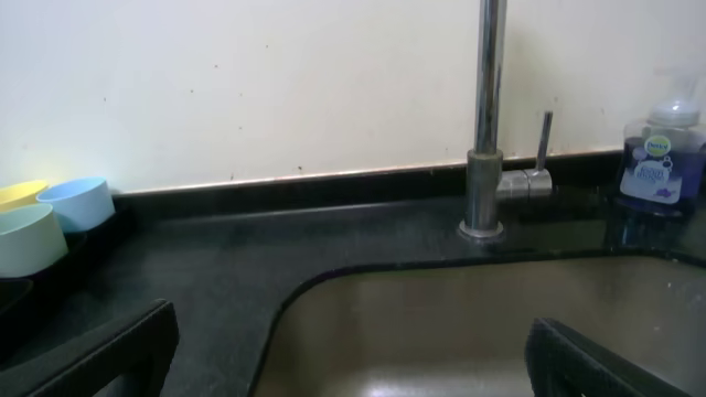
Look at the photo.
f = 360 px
Operator: The faucet at pixel (x=491, y=183) is on the left or the right of the end effector?
Robot: right
Operator: How far is the faucet at pixel (x=491, y=183) from where the picture was taken? Answer in cm. Round it.
Robot: 38
Operator: The white cup at pixel (x=33, y=243) sits on which side of the fingers, left or right?
Robot: left
